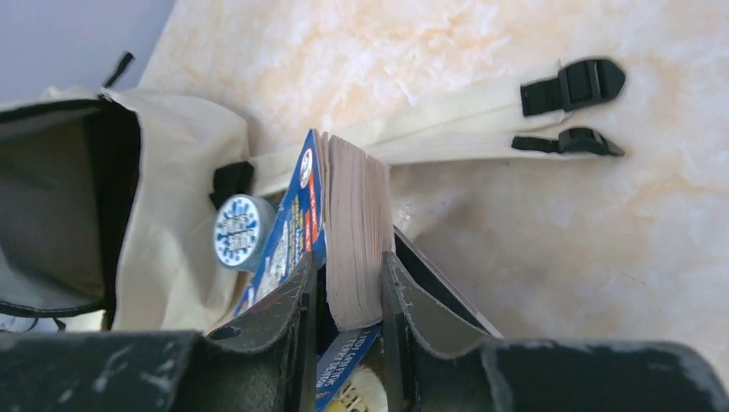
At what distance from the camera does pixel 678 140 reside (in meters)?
0.213

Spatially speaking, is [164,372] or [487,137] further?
[487,137]

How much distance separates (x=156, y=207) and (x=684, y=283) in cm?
38.0

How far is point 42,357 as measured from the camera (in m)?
0.032

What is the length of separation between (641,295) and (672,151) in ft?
0.282

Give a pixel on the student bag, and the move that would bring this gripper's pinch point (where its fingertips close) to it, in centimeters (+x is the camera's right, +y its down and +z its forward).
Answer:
[172, 197], offset (-16.9, -3.0, 18.3)

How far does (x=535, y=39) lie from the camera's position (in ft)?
0.890

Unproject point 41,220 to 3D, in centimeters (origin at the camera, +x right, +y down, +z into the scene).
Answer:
(-33.7, 1.2, 38.3)

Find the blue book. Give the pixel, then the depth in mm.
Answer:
(352,206), 161 mm

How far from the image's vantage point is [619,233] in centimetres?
22.1

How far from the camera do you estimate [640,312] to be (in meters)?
0.209

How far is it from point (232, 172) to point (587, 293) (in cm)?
32.0

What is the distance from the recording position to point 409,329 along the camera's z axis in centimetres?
7.8

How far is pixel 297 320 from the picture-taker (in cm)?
8.7

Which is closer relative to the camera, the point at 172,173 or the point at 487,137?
the point at 487,137

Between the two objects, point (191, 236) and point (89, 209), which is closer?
point (191, 236)

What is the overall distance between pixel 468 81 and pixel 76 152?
0.440 metres

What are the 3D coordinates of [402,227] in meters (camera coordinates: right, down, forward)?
(0.031, 0.015, 0.304)

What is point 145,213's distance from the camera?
1.037 feet
